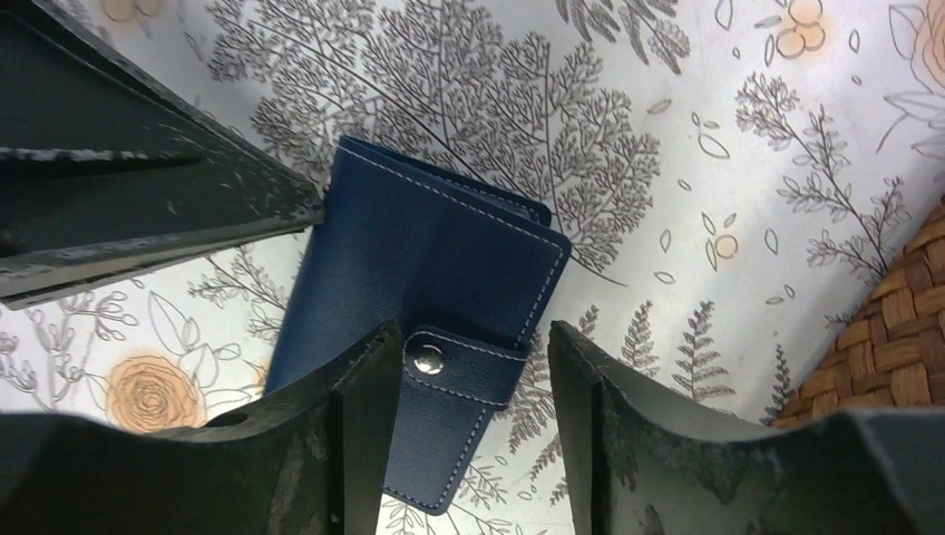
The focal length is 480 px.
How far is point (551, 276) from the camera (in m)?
0.143
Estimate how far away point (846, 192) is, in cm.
14.8
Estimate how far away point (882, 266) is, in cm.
15.2
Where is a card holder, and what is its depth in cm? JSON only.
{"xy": [438, 255], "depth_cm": 14.5}
